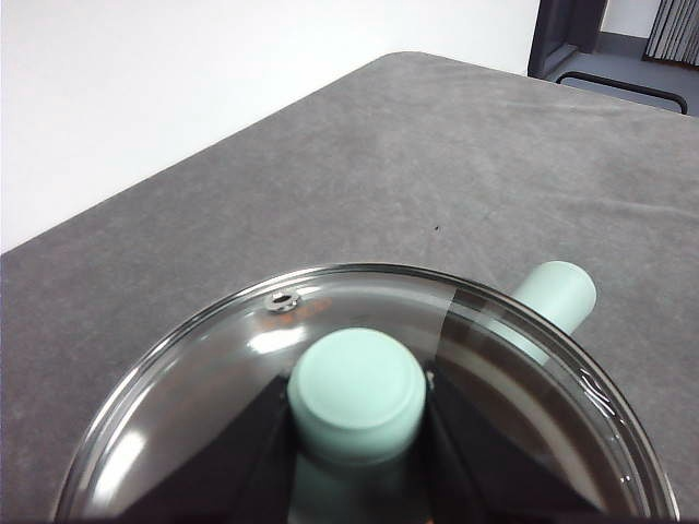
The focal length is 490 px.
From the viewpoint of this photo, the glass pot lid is 163 mm away.
